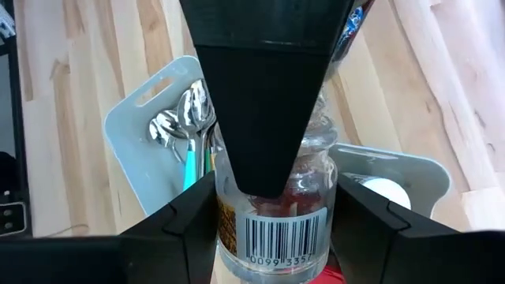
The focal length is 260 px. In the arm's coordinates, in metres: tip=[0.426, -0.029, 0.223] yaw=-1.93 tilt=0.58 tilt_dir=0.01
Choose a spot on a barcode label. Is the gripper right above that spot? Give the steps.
Barcode label: at (275, 225)
Where the gripper would land: (275, 184)
Offset right in the image ≈ 0.005 m
Offset up in the image ≈ -0.012 m
Image right, in the arm's axes = (cos(yaw), sin(yaw)) = (cos(-1.93), sin(-1.93)) = (-0.352, -0.936)
Image up, in the arm's axes = (-sin(yaw), cos(yaw)) = (0.936, -0.352)
Move = offset right * image right + offset up * image up = 0.005 * (-0.352, -0.936) + (-0.012) * (0.936, -0.352) = (-0.013, 0.000) m
Target = tip + move = (0.426, -0.029) + (-0.013, 0.000) = (0.413, -0.029) m
Distance to move = sqrt((-0.013)^2 + 0.000^2) = 0.013 m
Lined up (within 0.02 m)? 0.013 < 0.02, so yes
